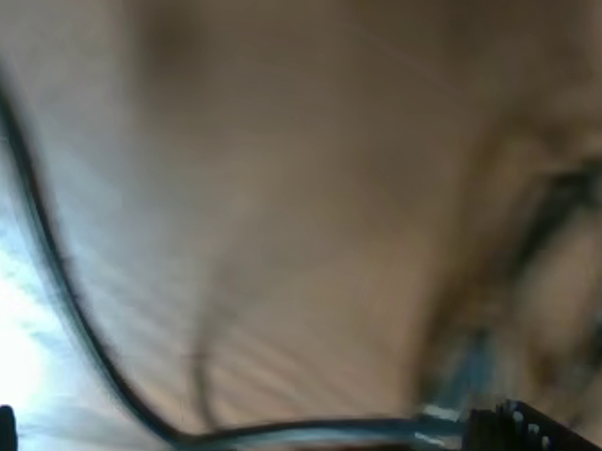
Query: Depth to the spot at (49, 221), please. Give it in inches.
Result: Looks like 6.8 in.
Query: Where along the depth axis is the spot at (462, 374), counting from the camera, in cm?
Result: It's about 23.7 cm away.
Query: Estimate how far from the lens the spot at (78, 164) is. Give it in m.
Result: Its depth is about 0.170 m.
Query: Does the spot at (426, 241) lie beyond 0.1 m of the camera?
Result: Yes
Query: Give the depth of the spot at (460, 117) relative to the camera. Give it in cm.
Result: 20.1 cm from the camera.
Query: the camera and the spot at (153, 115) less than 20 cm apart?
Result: Yes
